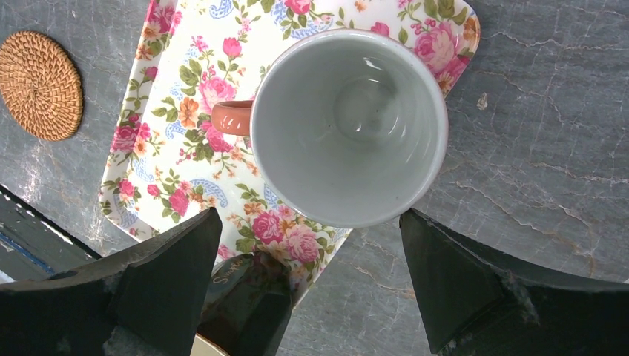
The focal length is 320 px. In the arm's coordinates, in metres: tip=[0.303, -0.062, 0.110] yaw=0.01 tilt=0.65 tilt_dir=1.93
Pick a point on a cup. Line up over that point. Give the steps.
Cup: pixel (343, 120)
Where the gripper would land: (310, 213)
Gap right in the picture ≈ 0.001 m
Gap up in the picture ≈ 0.034 m
Picture right, in the arm's axes = (cos(yaw), sin(yaw)) = (cos(0.01), sin(0.01)) = (1.000, 0.010)
Picture up, in the arm's axes = (-sin(yaw), cos(yaw)) = (-0.010, 1.000)
Move = gap right × picture right + gap up × picture up = 0.001 × (1.000, 0.010) + 0.034 × (-0.010, 1.000) = (0.001, 0.034) m
Target = tip + move = (0.303, -0.062) + (0.001, 0.034) = (0.304, -0.028) m
Distance to move = √(0.001² + 0.034²) = 0.034 m
Lined up to begin with (within 0.02 m)? 0.034 ≥ 0.02, so no
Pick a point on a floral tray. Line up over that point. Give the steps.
Floral tray: pixel (182, 170)
Where the gripper would land: (310, 213)
Gap right in the picture ≈ -0.145 m
Gap up in the picture ≈ -0.015 m, after correcting for the viewing angle (in raw pixels, the point is above the landing spot)
Picture right, in the arm's axes = (cos(yaw), sin(yaw)) = (cos(0.01), sin(0.01)) = (1.000, 0.010)
Picture up, in the arm's axes = (-sin(yaw), cos(yaw)) = (-0.010, 1.000)
Move = gap right × picture right + gap up × picture up = -0.145 × (1.000, 0.010) + (-0.015) × (-0.010, 1.000) = (-0.145, -0.016) m
Target = tip + move = (0.303, -0.062) + (-0.145, -0.016) = (0.158, -0.078) m
Distance to move = √((-0.145)² + (-0.016)²) = 0.146 m
Lined up to begin with (within 0.02 m)? 0.146 ≥ 0.02, so no
